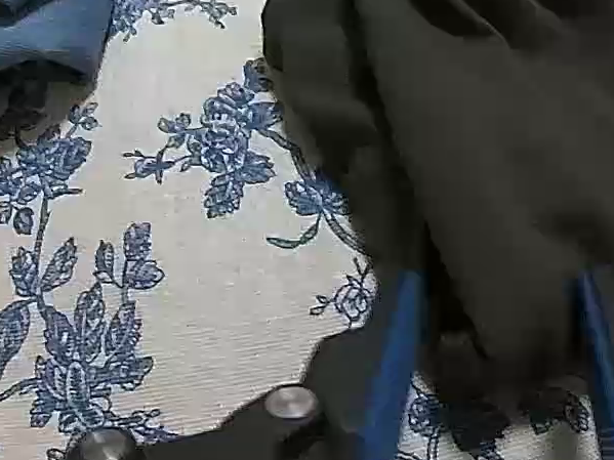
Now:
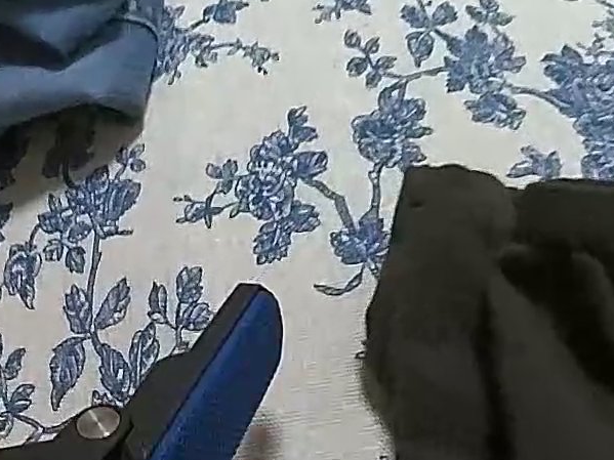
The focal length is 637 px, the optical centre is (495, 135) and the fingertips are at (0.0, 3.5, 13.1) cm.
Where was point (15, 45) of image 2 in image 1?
out of view
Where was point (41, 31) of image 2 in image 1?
out of view
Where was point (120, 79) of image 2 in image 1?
[71, 34]
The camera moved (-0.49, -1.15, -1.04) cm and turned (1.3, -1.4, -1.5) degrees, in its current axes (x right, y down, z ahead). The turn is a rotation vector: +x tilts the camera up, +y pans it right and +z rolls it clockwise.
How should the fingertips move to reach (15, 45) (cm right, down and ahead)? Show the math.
Same point in image 1: out of view, so can't triangulate
Depth: about 13.8 cm
Right of the camera: about -13.3 cm
Down from the camera: about -2.5 cm
From the fingertips = (right, down, depth) - fingertips = (-13.3, -2.5, 13.8) - (0.0, 3.5, 13.1) = (-13.3, -6.0, 0.7) cm
Between the fingers? no
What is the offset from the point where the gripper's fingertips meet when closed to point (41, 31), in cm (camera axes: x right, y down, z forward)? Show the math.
Same point in image 1: out of view, so can't triangulate
Depth: about 14.0 cm
Right of the camera: about -12.4 cm
Down from the camera: about -2.8 cm
From the fingertips = (right, down, depth) - fingertips = (-12.4, -2.8, 14.0) - (0.0, 3.5, 13.1) = (-12.4, -6.3, 0.9) cm
Between the fingers? no
